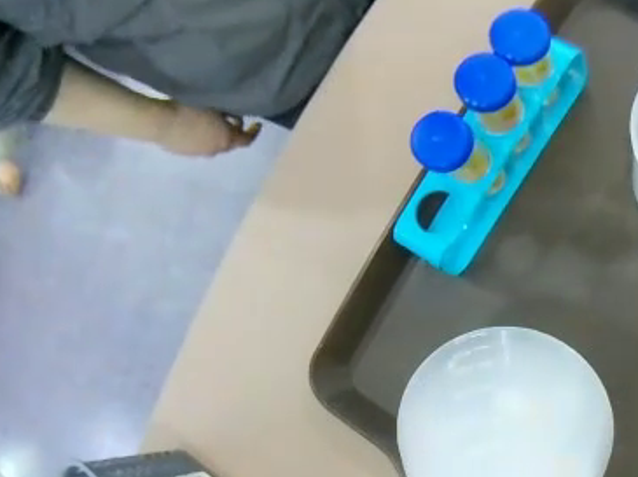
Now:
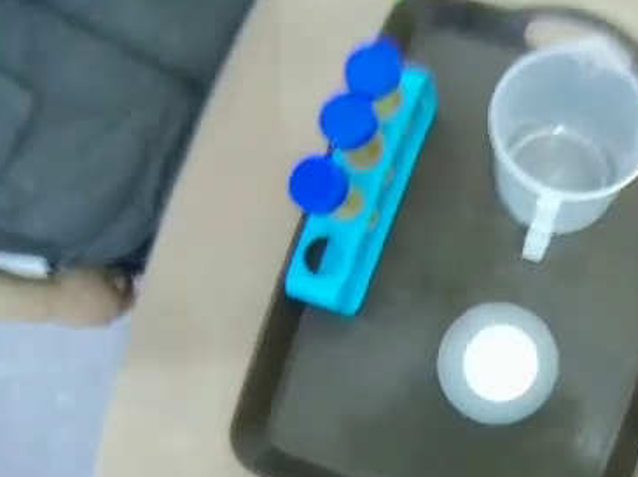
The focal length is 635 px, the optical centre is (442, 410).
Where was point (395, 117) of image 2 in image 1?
[539, 86]
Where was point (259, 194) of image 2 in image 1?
[391, 132]
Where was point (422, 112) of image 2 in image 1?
[569, 85]
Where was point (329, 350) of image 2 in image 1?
[427, 303]
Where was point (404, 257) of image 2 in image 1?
[523, 228]
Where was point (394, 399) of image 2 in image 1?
hidden
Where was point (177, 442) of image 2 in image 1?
[260, 357]
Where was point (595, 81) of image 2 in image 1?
out of view
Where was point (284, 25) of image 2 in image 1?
out of view
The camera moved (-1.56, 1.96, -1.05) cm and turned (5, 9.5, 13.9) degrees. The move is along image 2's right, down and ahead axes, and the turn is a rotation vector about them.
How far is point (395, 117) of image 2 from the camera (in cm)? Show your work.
In image 1: (539, 86)
Lens distortion: too large to triangulate
Depth ≈ 39.0 cm
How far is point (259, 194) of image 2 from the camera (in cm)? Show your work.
In image 1: (391, 132)
Lens distortion: too large to triangulate
Depth ≈ 46.5 cm
